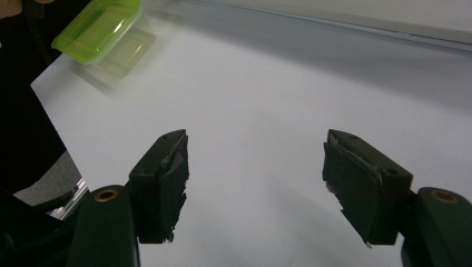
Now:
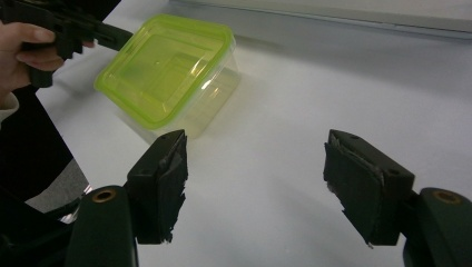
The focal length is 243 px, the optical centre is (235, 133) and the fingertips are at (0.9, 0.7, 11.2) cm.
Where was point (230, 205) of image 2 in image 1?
[227, 203]
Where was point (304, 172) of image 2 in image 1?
[301, 172]
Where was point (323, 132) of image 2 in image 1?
[321, 132]
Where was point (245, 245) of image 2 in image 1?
[241, 245]
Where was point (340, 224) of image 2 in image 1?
[337, 224]
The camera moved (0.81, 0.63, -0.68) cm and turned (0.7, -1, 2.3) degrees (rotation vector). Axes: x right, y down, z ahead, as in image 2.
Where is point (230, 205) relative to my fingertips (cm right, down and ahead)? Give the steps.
Match in image 1: (227, 203)
Lens distortion: small
With the camera's turn undone = (227, 203) rotated by (-0.7, 1, -2.3) degrees = (234, 206)
Shift in x = 234 − 230 = 4 px, too small to triangulate
Depth by eye ≈ 18.6 cm
Right of the camera = (x − centre x) × depth / focal length = (230 − 235) × 18.6 / 243 = -0.4 cm
Down from the camera = (y − centre y) × depth / focal length = (205 − 133) × 18.6 / 243 = 5.5 cm
Offset = (right, down, depth) − fingertips = (-0.4, 5.5, 18.6) − (0.9, 0.7, 11.2) = (-1.3, 4.8, 7.4) cm
Between the fingers? no
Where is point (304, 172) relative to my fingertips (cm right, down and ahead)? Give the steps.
Match in image 1: (301, 172)
Lens distortion: small
With the camera's turn undone = (301, 172) rotated by (-0.7, 1, -2.3) degrees = (307, 172)
Shift in x = 307 − 304 = 3 px, too small to triangulate
Depth by eye ≈ 17.2 cm
Right of the camera = (x − centre x) × depth / focal length = (304 − 235) × 17.2 / 243 = 4.9 cm
Down from the camera = (y − centre y) × depth / focal length = (172 − 133) × 17.2 / 243 = 2.8 cm
Offset = (right, down, depth) − fingertips = (4.9, 2.8, 17.2) − (0.9, 0.7, 11.2) = (4.0, 2.1, 6.0) cm
Between the fingers? no
